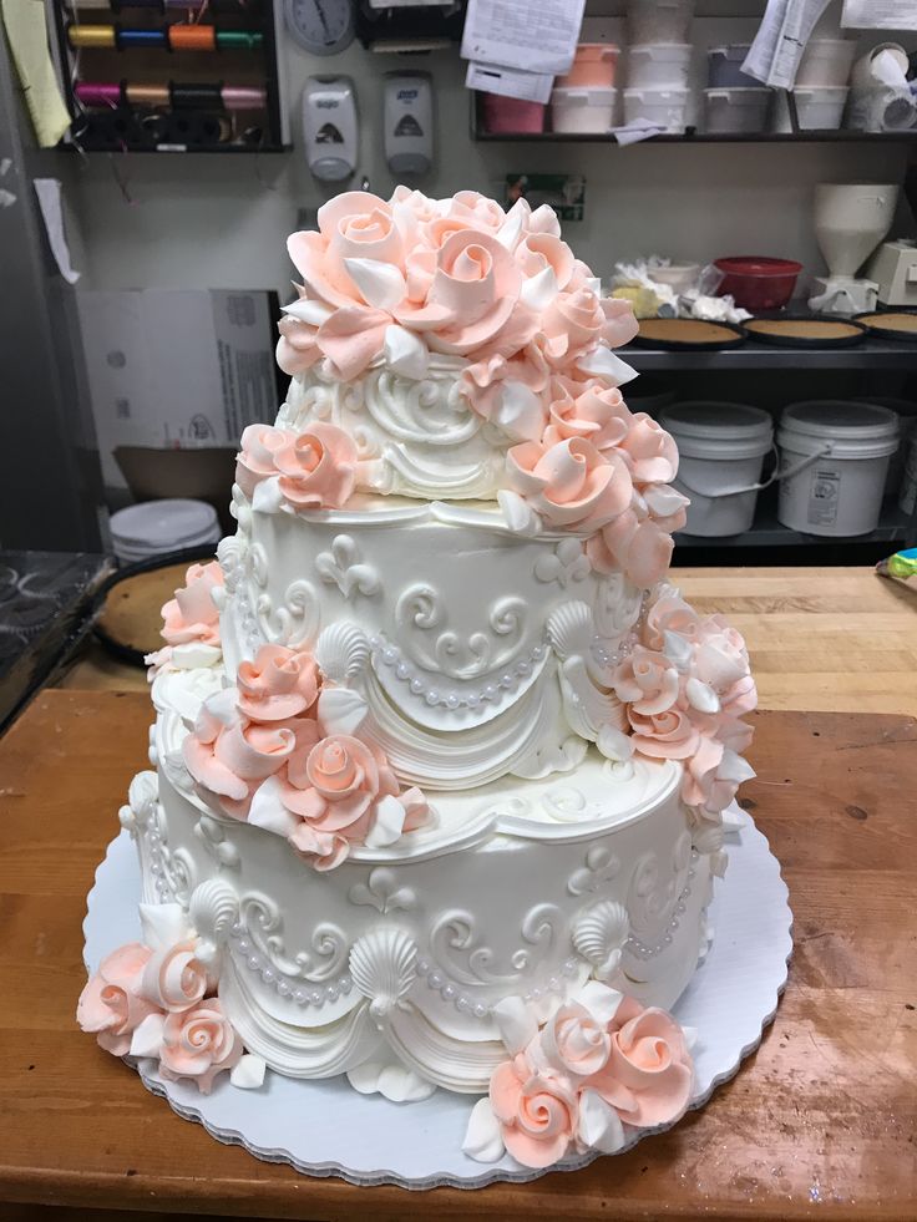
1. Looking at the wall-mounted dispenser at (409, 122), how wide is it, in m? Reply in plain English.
I'd estimate 0.11 metres.
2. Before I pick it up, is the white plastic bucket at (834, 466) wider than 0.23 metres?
Yep
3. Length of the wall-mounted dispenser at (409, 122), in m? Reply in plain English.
It's about 0.24 metres long.
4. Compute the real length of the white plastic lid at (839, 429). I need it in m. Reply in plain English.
It comes to about 0.27 metres.
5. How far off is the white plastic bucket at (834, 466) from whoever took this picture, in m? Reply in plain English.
I'd estimate 3.58 metres.
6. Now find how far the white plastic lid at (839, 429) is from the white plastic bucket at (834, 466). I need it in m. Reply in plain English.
They're about 0.10 metres apart.
